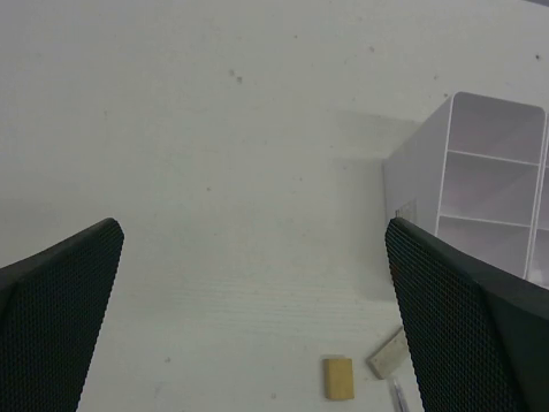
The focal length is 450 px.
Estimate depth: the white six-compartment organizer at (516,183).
The depth is 41 cm.
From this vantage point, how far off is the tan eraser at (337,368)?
Its depth is about 38 cm.
